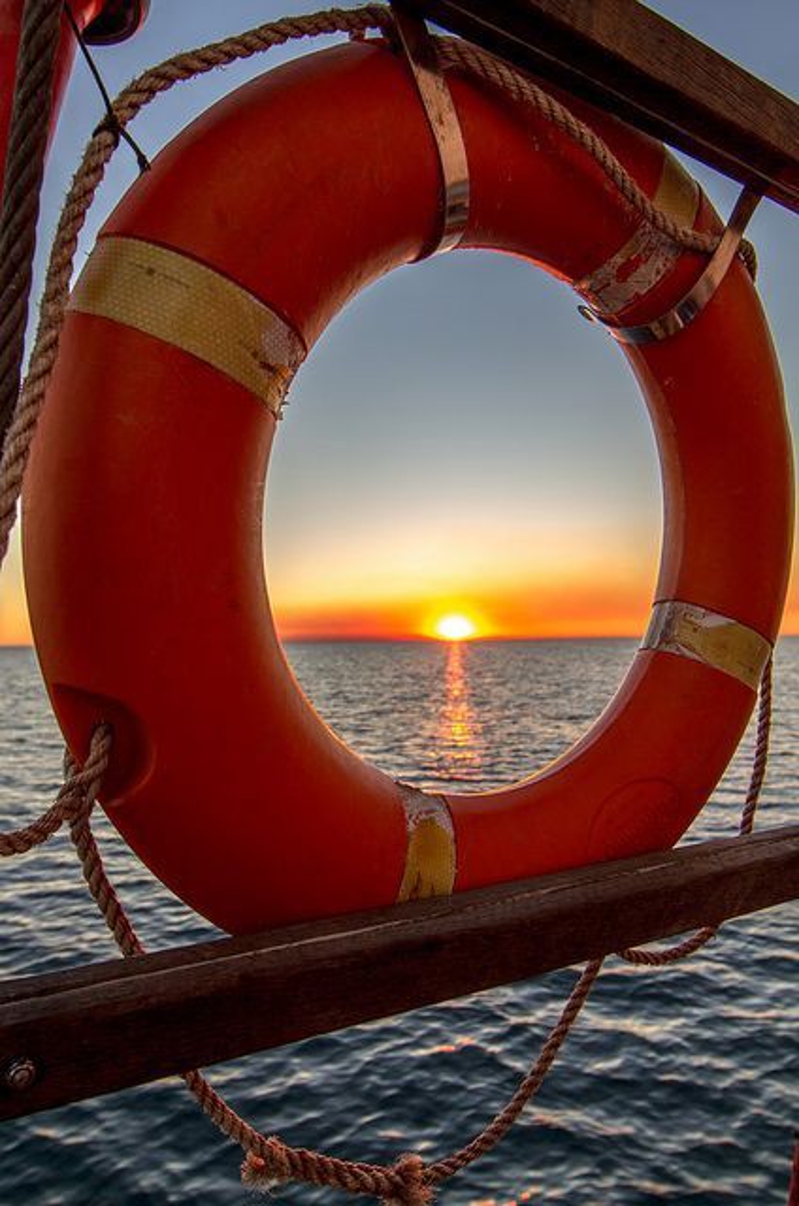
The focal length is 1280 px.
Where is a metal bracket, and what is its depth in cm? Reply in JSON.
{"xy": [692, 294], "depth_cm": 101.3}
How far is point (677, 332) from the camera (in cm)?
103.1
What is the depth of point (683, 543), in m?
1.062
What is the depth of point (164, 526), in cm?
76.0
